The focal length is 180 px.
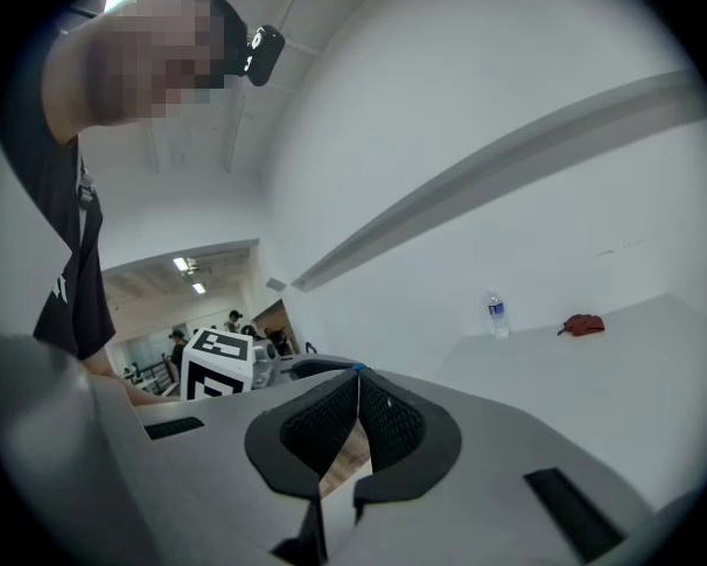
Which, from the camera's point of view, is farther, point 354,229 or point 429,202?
point 354,229

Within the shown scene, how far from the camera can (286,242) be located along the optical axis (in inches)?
58.03

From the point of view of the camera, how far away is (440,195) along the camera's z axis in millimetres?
644

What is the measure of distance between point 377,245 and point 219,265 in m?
3.636

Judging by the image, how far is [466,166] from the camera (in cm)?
48.3

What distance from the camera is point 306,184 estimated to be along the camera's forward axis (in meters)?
1.069

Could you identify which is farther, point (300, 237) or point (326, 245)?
point (300, 237)

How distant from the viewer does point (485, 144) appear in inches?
14.51

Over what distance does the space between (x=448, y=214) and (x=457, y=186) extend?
0.118m

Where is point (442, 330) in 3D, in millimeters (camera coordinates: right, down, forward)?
(435, 233, 791)

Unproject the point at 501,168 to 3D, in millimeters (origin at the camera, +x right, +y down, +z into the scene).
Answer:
(523, -405, 450)

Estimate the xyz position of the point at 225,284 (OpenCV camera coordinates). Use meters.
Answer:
(-3.596, 0.033, 4.326)

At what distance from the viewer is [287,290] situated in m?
1.643

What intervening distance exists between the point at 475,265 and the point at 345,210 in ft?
2.136

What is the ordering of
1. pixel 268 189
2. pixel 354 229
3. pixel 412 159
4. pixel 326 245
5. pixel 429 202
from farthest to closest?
pixel 268 189, pixel 326 245, pixel 354 229, pixel 429 202, pixel 412 159

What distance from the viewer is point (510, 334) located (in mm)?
560

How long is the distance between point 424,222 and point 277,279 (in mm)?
1363

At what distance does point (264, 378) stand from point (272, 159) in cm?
190.9

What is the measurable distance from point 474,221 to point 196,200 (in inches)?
86.75

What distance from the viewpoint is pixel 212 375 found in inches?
4.53

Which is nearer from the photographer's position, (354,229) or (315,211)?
(354,229)

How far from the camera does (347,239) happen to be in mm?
928

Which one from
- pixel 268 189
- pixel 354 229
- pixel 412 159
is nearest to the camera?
pixel 412 159
